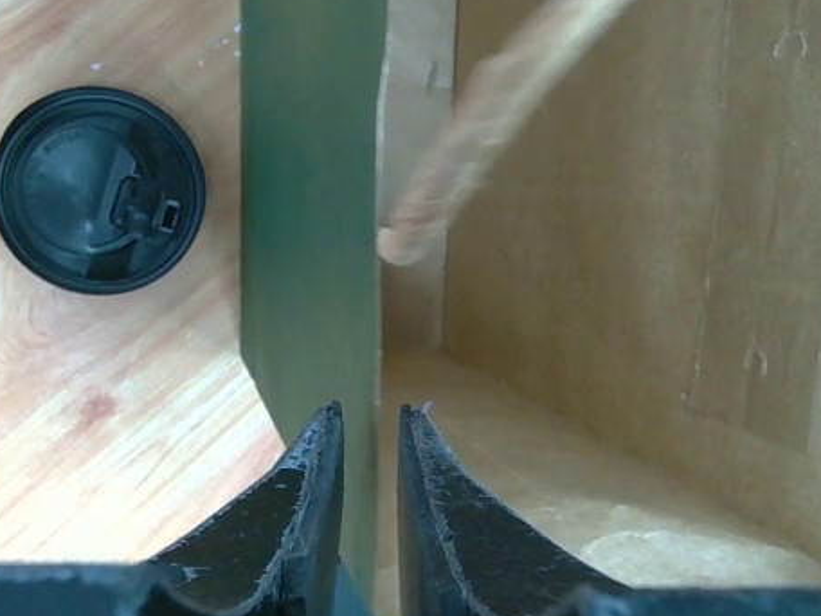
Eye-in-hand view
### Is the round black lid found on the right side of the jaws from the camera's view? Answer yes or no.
No.

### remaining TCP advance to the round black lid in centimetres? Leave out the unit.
19.5

